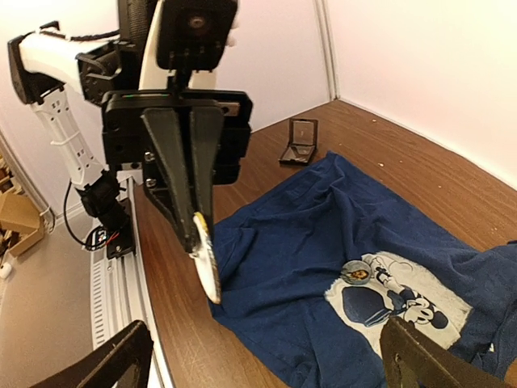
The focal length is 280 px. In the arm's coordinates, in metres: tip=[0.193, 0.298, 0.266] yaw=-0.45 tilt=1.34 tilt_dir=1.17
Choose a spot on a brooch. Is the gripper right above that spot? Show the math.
Brooch: at (356, 272)
Going straight down, the gripper lands: below the picture
Error right in the picture ≈ 0.081 m
Error up in the picture ≈ 0.173 m
Picture right, in the arm's axes = (cos(yaw), sin(yaw)) = (cos(-0.45), sin(-0.45)) = (0.900, -0.435)
Picture up, in the arm's axes = (-sin(yaw), cos(yaw)) = (0.435, 0.900)
Move = error right × picture right + error up × picture up = 0.081 × (0.900, -0.435) + 0.173 × (0.435, 0.900) = (0.148, 0.120) m
Target = tip + move = (0.193, 0.298) + (0.148, 0.120) = (0.341, 0.418) m
Distance to move = √(0.148² + 0.120²) = 0.191 m
Lined up (within 0.02 m)? 0.191 ≥ 0.02, so no
